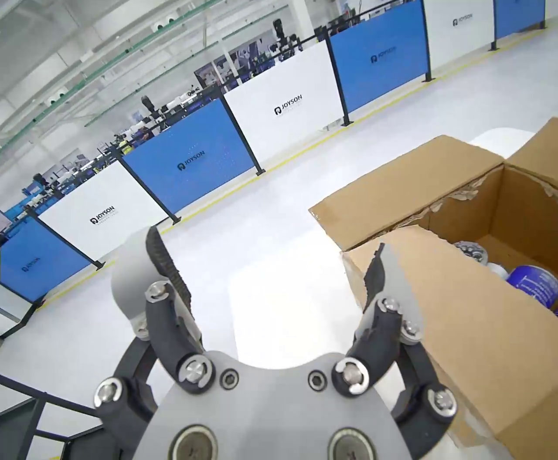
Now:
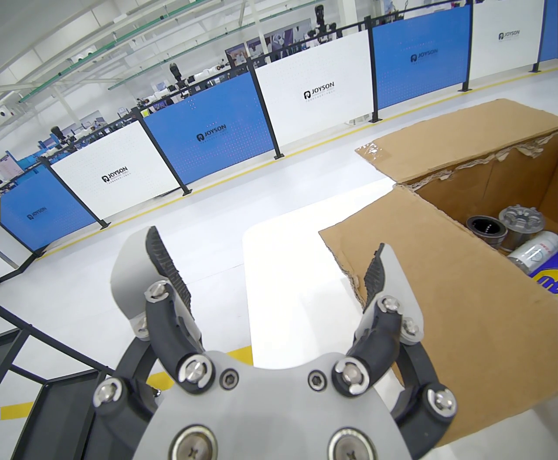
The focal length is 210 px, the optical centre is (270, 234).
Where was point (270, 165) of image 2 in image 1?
[254, 182]
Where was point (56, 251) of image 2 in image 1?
[55, 299]
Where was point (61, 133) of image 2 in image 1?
[43, 180]
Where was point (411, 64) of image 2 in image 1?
[373, 65]
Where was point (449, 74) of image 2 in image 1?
[411, 68]
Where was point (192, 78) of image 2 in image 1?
[165, 108]
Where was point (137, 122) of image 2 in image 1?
[117, 162]
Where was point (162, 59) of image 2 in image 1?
[134, 90]
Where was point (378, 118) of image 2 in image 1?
[350, 121]
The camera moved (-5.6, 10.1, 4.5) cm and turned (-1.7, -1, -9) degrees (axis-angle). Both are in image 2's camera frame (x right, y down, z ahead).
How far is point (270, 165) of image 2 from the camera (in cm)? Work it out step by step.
Match in image 1: (254, 182)
Lens distortion: small
With the camera's turn undone = (254, 182) rotated by (1.7, 1, 9) degrees = (266, 174)
Shift in y = 174 - 165 = 9 px, too small to triangulate
Depth: about 265.8 cm
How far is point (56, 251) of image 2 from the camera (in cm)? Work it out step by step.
Match in image 1: (55, 299)
Lens distortion: too large to triangulate
Depth: about 278.8 cm
